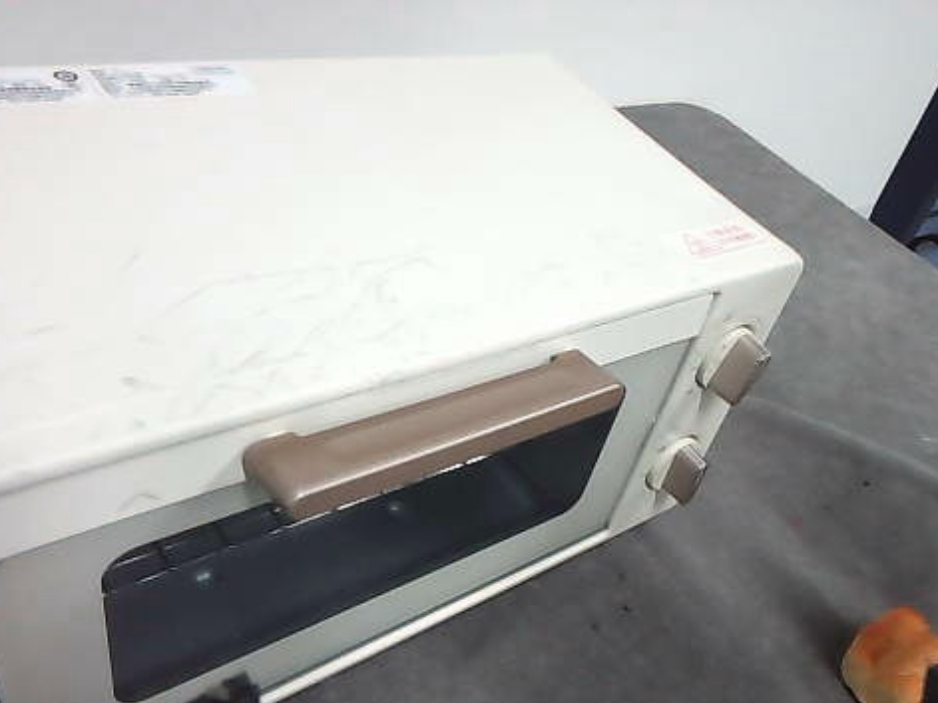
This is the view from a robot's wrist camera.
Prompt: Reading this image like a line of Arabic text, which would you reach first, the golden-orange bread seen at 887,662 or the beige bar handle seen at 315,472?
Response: the golden-orange bread

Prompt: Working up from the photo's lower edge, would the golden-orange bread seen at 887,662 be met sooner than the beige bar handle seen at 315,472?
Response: yes

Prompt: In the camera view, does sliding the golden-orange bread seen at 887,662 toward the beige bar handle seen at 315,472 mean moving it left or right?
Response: left

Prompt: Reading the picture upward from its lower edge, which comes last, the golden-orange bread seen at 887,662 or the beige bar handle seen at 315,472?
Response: the beige bar handle

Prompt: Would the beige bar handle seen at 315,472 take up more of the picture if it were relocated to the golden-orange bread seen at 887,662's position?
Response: no

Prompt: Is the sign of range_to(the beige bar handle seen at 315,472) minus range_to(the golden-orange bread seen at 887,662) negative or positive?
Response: negative

